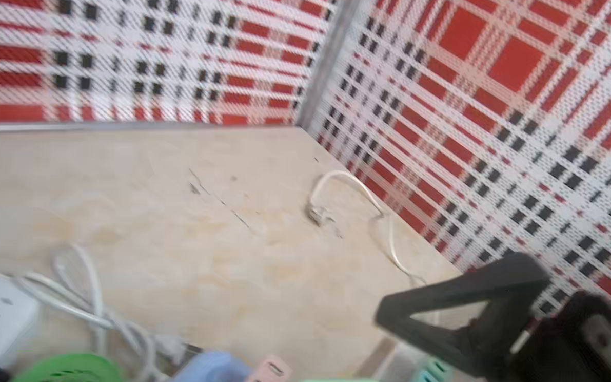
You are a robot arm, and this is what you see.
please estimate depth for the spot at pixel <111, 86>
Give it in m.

0.598

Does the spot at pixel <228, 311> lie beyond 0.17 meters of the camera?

Yes

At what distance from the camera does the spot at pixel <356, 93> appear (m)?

0.826

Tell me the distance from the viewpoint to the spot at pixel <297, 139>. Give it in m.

0.804

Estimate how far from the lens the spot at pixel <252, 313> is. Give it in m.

0.394

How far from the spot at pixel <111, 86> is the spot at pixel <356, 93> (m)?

0.493

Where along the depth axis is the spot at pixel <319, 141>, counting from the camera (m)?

0.919

